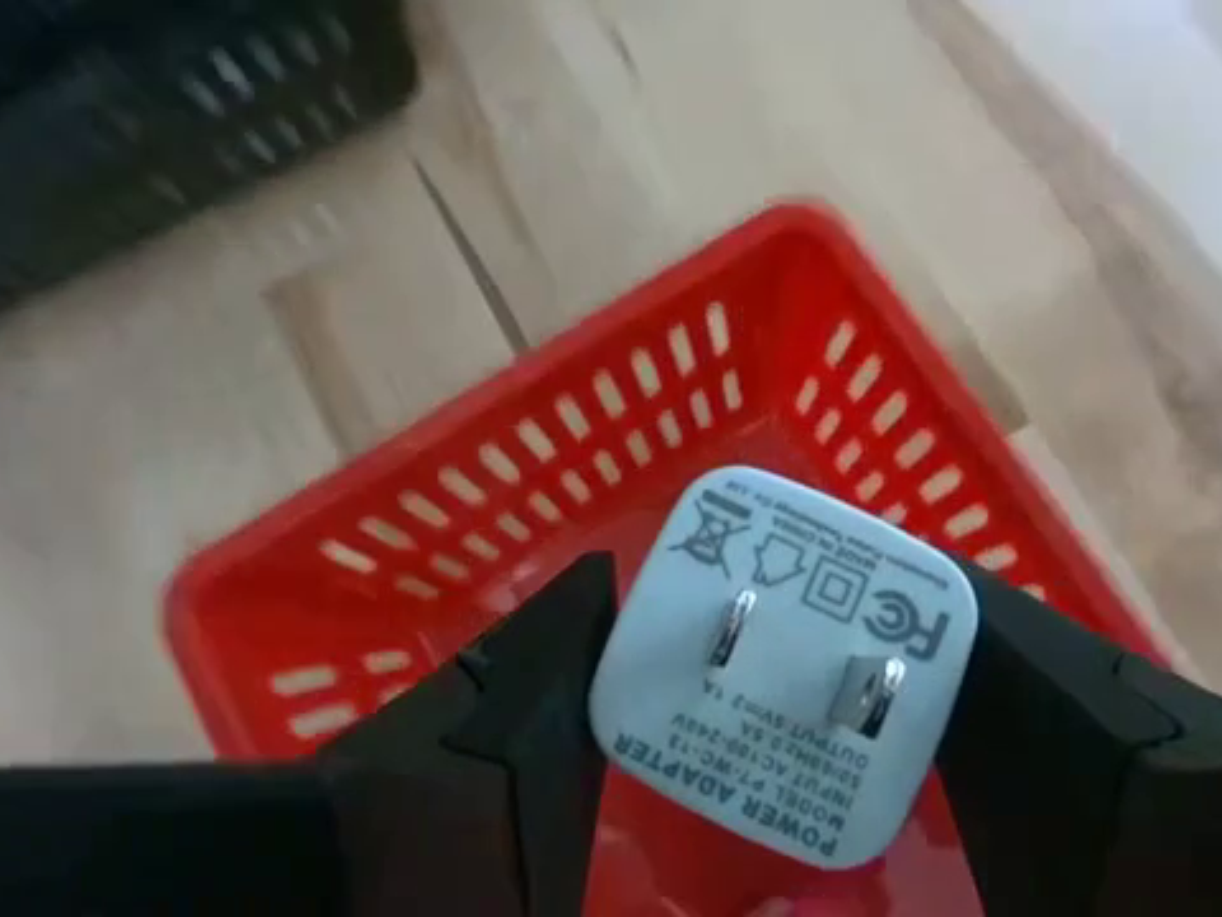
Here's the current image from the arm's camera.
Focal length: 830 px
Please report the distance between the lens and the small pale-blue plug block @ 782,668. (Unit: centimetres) 8.1 centimetres.
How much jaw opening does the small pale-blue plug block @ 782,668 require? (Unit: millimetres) 34 millimetres.
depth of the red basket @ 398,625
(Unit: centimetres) 15.8 centimetres.
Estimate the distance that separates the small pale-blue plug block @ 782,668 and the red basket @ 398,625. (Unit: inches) 4.0 inches.
